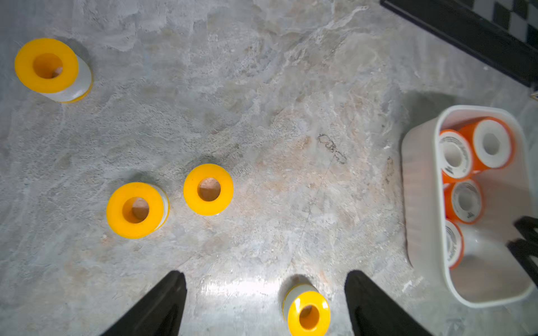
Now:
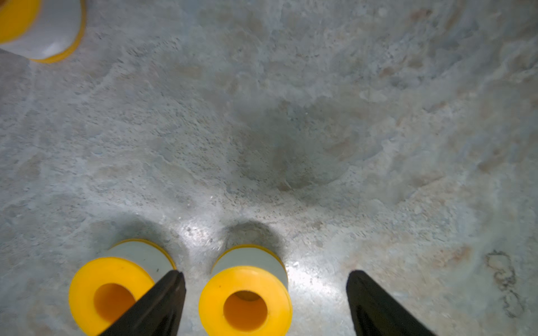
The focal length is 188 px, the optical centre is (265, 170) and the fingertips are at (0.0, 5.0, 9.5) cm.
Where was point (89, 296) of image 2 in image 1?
[119, 209]
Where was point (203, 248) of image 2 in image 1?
[180, 177]
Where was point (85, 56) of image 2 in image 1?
[94, 95]
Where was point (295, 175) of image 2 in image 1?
[218, 124]
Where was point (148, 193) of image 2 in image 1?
[141, 155]
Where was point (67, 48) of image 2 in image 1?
[85, 92]
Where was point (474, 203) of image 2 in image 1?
[302, 116]
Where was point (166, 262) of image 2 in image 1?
[160, 190]
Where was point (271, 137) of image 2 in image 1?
[201, 110]
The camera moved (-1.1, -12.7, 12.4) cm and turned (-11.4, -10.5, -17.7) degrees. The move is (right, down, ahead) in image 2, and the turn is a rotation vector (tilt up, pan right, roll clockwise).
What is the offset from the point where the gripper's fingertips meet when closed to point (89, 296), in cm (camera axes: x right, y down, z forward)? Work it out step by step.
In image 1: (119, 209)
Lens distortion: small
With the camera's turn undone = (119, 209) rotated by (11.4, 10.5, 17.7) degrees = (168, 133)
Shift in y = 133 - 296 = -163 px
Pixels from centre = 133 - 170 = -37 px
Depth = (focal length * move down - pixels from centre * move ahead) / shift = (188 * (-12.7) - (-37) * 12.4) / (-163) = (-2387.6 - (-458.8)) / (-163) = -1928.8 / (-163) = 11.8 cm
Right of the camera: about -11.1 cm
Down from the camera: about 7.4 cm
Offset = (right, down, depth) - fingertips = (-11.1, 7.4, 11.8) - (0.0, 5.0, 9.5) = (-11.1, 2.4, 2.3) cm
Between the fingers? no
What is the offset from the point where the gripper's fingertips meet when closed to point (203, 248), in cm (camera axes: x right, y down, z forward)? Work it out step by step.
In image 1: (180, 177)
Lens distortion: small
With the camera's turn undone = (180, 177) rotated by (11.4, 10.5, 17.7) degrees = (224, 120)
Shift in y = 120 - 248 = -128 px
Pixels from centre = 120 - 170 = -50 px
Depth = (focal length * move down - pixels from centre * move ahead) / shift = (188 * (-12.7) - (-50) * 12.4) / (-128) = (-2387.6 - (-620)) / (-128) = -1767.6 / (-128) = 13.8 cm
Right of the camera: about -4.6 cm
Down from the camera: about 5.3 cm
Offset = (right, down, depth) - fingertips = (-4.6, 5.3, 13.8) - (0.0, 5.0, 9.5) = (-4.6, 0.3, 4.3) cm
Between the fingers? no
